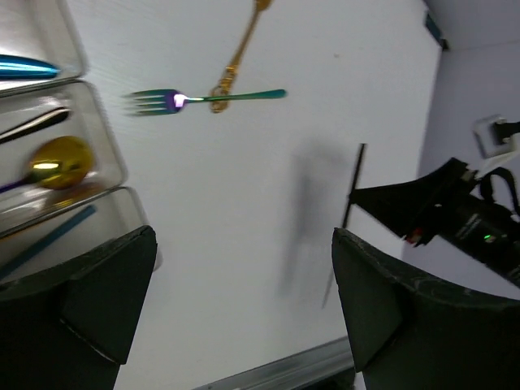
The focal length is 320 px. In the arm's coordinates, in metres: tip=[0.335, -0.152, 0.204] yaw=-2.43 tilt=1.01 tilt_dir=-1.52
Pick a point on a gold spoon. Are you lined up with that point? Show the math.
Gold spoon: at (60, 164)
Spot straight below the gripper: (102, 192)
Error right in the image ≈ -0.033 m
Error up in the image ≈ 0.027 m
Image right, in the arm's axes = (cos(yaw), sin(yaw)) = (cos(-2.43), sin(-2.43)) = (-0.757, -0.653)
Image up, in the arm's axes = (-sin(yaw), cos(yaw)) = (0.653, -0.757)
Move = error right · image right + error up · image up = -0.033 · (-0.757, -0.653) + 0.027 · (0.653, -0.757) = (0.043, 0.001) m
Target = tip + move = (0.335, -0.152) + (0.043, 0.001) = (0.378, -0.151) m
Length of the move = √(0.043² + 0.001²) = 0.043 m
Lined up (within 0.02 m)? 0.043 ≥ 0.02, so no
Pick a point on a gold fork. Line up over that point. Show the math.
Gold fork: at (223, 89)
Spot straight below the gripper: (102, 192)
Error right in the image ≈ 0.135 m
Error up in the image ≈ 0.104 m
Image right, in the arm's axes = (cos(yaw), sin(yaw)) = (cos(-2.43), sin(-2.43)) = (-0.757, -0.653)
Image up, in the arm's axes = (-sin(yaw), cos(yaw)) = (0.653, -0.757)
Move = error right · image right + error up · image up = 0.135 · (-0.757, -0.653) + 0.104 · (0.653, -0.757) = (-0.034, -0.167) m
Target = tip + move = (0.335, -0.152) + (-0.034, -0.167) = (0.301, -0.319) m
Length of the move = √((-0.034)² + (-0.167)²) = 0.170 m
Lined up before the move (within 0.02 m)? 0.170 ≥ 0.02, so no
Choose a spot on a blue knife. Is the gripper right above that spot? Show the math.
Blue knife: at (15, 68)
Spot straight below the gripper: (102, 192)
Error right in the image ≈ -0.055 m
Error up in the image ≈ 0.098 m
Image right, in the arm's axes = (cos(yaw), sin(yaw)) = (cos(-2.43), sin(-2.43)) = (-0.757, -0.653)
Image up, in the arm's axes = (-sin(yaw), cos(yaw)) = (0.653, -0.757)
Move = error right · image right + error up · image up = -0.055 · (-0.757, -0.653) + 0.098 · (0.653, -0.757) = (0.106, -0.038) m
Target = tip + move = (0.335, -0.152) + (0.106, -0.038) = (0.441, -0.190) m
Length of the move = √(0.106² + (-0.038)²) = 0.113 m
Lined up (within 0.02 m)? 0.113 ≥ 0.02, so no
